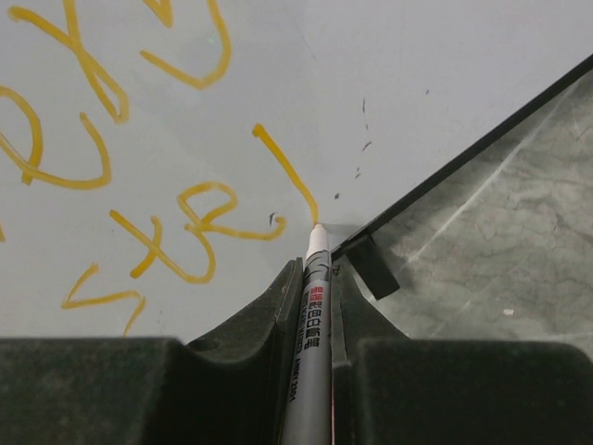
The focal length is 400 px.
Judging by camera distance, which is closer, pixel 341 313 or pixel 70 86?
pixel 341 313

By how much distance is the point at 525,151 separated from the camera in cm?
18.4

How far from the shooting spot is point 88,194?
0.574ft

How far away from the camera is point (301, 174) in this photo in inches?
6.89

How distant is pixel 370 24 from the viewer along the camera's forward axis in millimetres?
146

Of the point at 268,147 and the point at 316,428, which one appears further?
the point at 268,147

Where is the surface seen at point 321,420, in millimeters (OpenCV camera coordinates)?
(5, 38, 77)

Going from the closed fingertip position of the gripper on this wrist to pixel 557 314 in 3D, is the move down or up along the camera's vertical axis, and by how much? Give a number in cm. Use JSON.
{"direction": "down", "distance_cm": 2.2}

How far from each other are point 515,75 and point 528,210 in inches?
2.43

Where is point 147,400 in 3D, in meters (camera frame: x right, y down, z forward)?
(-0.012, 0.015, 0.034)

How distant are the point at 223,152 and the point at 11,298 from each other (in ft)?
0.408

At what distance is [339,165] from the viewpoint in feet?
0.569

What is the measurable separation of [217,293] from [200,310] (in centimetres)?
1.4

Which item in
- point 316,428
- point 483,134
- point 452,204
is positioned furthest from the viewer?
point 452,204

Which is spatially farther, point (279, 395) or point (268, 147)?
point (268, 147)

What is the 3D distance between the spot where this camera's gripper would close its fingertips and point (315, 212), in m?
0.042

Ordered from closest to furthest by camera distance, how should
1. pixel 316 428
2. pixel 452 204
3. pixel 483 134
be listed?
pixel 316 428
pixel 483 134
pixel 452 204

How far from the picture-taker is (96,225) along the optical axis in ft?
0.598

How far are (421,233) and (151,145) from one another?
13.1 centimetres

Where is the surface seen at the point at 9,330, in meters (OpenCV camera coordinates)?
(-0.138, 0.052, 0.208)

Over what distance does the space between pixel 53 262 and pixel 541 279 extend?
0.719ft

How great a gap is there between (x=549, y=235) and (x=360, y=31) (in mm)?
121

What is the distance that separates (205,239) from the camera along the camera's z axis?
18.9cm

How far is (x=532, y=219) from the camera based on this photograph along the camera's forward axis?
17.7 centimetres

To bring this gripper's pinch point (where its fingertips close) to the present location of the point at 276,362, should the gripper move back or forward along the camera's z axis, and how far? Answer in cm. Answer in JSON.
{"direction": "back", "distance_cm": 7.0}

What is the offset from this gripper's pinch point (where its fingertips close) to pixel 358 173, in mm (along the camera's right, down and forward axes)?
(19, -39, 27)

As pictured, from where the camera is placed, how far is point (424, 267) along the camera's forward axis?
0.644ft
